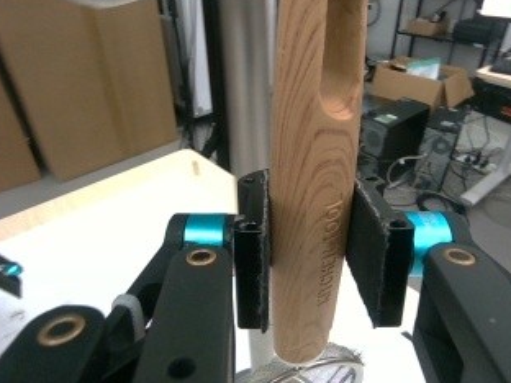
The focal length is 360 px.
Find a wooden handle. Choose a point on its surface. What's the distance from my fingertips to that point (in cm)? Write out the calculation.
Where the fingertips would meet: pixel (298, 206), depth ≈ 11.2 cm
Wooden handle: pixel (321, 187), depth ≈ 8.8 cm
Forward = object depth − fingertip depth = 8.8 − 11.2 = -2.4 cm
Right of the fingertips ≈ 0.4 cm
Down from the fingertips ≈ -0.6 cm
Straight-line distance = √(forward² + right² + down²) = √((-2.4)² + 0.4² + (-0.6)²) = 2.5 cm
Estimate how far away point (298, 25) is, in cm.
7.5
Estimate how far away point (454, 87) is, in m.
2.374
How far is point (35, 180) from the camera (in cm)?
182.0
